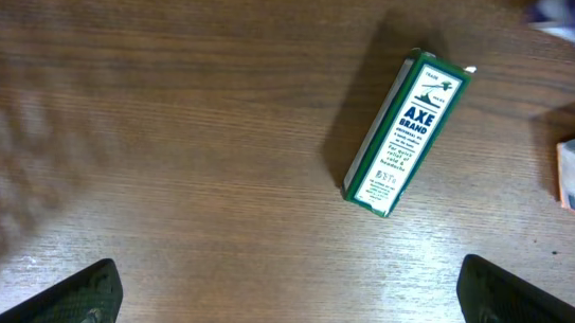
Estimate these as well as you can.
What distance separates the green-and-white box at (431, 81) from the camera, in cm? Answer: 18.0cm
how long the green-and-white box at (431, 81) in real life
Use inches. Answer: 3.5in
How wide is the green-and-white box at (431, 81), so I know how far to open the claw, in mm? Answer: 34mm
